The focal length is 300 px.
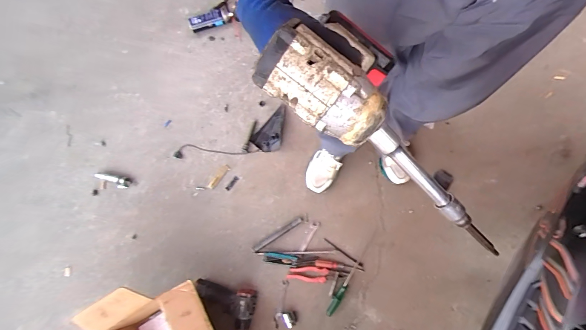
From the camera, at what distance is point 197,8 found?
46.30 inches

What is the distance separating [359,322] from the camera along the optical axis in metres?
0.87

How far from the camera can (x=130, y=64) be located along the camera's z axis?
1.02 m

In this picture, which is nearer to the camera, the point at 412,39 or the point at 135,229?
the point at 412,39

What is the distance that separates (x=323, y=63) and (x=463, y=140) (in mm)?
937

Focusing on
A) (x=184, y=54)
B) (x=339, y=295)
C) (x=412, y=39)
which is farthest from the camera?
(x=184, y=54)

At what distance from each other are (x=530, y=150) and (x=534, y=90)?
0.22 m

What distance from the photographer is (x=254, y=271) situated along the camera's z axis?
36.63 inches

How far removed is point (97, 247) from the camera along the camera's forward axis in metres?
0.94

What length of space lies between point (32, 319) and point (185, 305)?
47.0cm

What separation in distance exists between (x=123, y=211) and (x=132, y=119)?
319 millimetres

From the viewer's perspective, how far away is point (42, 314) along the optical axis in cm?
85.5

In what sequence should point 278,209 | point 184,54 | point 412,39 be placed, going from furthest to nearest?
point 184,54 > point 278,209 > point 412,39

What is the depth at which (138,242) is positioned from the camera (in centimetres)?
95.3

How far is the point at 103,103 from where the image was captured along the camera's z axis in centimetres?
100.6

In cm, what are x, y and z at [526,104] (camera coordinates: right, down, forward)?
(79.1, -20.4, 103.3)

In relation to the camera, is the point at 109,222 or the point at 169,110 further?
the point at 169,110

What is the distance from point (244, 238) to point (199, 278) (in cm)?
17.4

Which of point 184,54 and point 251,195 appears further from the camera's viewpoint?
point 184,54

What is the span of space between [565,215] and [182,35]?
1.21 m

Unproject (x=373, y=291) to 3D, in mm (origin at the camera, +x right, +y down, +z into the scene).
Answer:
(239, 375, 902)

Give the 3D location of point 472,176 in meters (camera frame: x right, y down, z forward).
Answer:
(0.581, 0.036, 0.983)

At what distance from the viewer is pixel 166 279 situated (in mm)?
938
